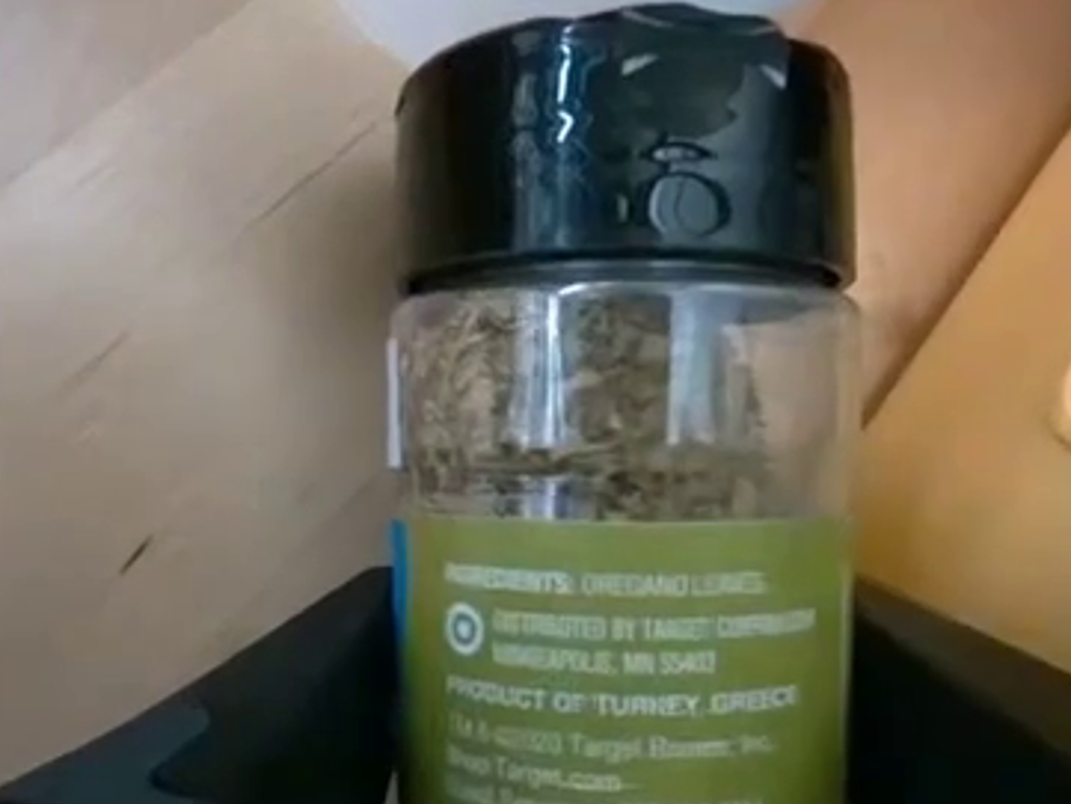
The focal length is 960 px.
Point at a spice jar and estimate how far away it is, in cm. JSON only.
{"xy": [627, 330], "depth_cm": 7.6}
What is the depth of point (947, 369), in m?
0.129
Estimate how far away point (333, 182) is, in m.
0.105
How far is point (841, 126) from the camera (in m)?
0.085
